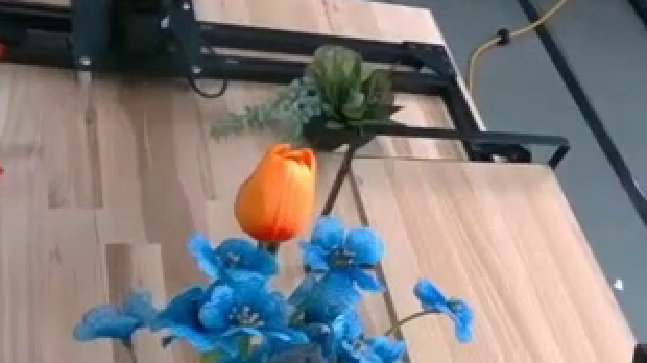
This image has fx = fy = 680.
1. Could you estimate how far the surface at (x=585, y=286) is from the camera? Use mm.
517 millimeters from the camera.
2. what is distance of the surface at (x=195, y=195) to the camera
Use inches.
It's 26.7 inches away.
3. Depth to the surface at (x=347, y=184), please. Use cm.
It's about 54.4 centimeters away.
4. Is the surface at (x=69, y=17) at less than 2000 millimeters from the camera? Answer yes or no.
Yes
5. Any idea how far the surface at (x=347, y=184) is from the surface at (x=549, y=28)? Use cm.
259.2 centimeters
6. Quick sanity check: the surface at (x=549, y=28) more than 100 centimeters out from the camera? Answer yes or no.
Yes
